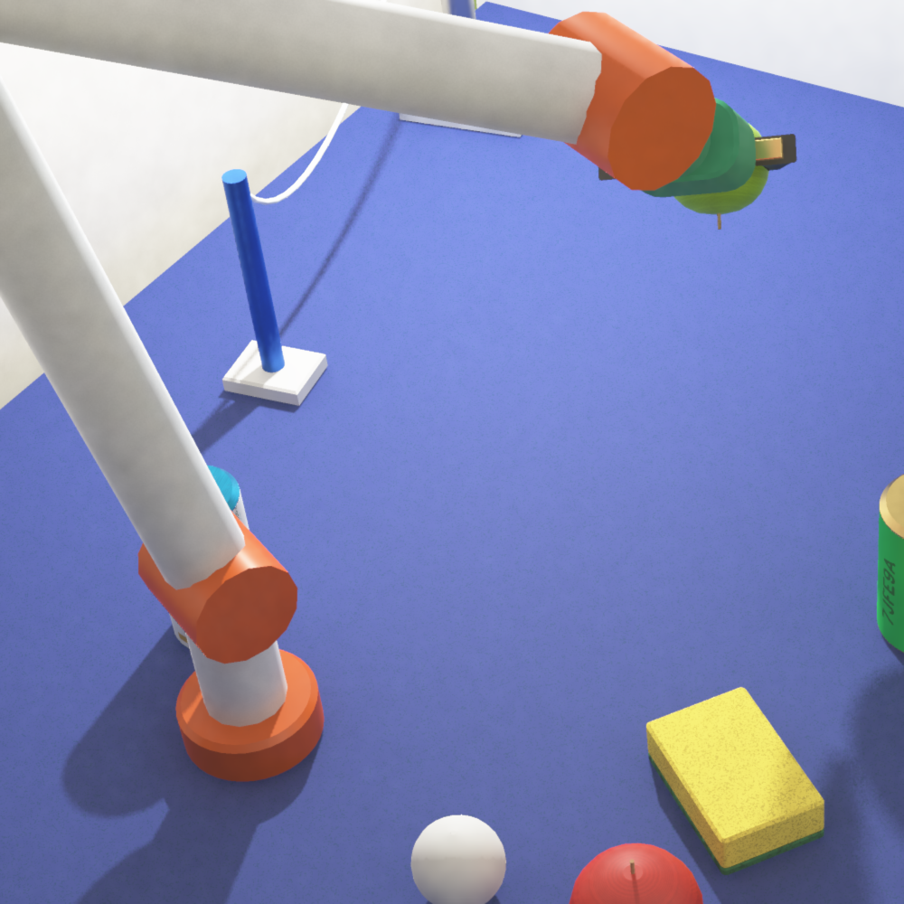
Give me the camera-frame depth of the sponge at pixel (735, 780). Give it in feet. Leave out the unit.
4.4

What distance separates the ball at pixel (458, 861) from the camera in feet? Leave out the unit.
4.3

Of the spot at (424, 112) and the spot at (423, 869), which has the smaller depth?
spot at (424, 112)

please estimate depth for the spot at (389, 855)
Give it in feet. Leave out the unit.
4.5

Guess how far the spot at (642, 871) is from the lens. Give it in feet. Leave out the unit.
4.1

